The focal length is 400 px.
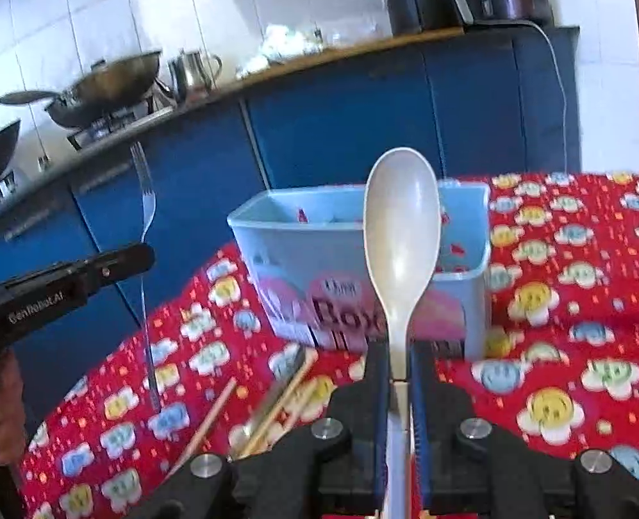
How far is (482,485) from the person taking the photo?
0.208 ft

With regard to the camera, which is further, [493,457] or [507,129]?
[507,129]

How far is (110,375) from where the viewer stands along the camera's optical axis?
0.36 meters

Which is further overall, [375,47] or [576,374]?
[375,47]

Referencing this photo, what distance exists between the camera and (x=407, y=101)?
0.89 metres

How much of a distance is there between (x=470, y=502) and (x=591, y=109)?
1.61 metres

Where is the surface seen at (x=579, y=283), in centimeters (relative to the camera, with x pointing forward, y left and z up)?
(26.6, -20.6, -2.1)

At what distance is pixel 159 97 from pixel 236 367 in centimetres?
104.7

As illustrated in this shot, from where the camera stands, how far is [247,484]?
0.07m

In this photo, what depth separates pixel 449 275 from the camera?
0.23 m

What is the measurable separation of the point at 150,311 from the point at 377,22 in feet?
4.08

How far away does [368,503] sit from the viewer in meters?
0.07

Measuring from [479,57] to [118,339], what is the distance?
45.46 inches

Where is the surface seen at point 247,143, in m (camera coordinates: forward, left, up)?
(0.763, 0.151, 0.231)

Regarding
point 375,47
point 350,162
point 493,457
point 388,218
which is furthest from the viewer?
point 350,162

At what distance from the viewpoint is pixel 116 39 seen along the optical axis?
3.123ft

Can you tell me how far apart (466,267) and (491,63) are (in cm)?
95.9

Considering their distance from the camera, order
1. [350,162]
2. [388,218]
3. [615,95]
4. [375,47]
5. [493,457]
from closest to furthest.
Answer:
[493,457] < [388,218] < [375,47] < [350,162] < [615,95]

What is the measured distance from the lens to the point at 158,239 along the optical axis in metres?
0.75

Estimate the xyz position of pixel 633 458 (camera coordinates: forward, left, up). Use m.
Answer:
(0.138, -0.159, -0.110)

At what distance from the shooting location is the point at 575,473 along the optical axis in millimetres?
57

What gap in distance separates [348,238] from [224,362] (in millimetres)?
173

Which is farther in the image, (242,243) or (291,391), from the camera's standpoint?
(242,243)
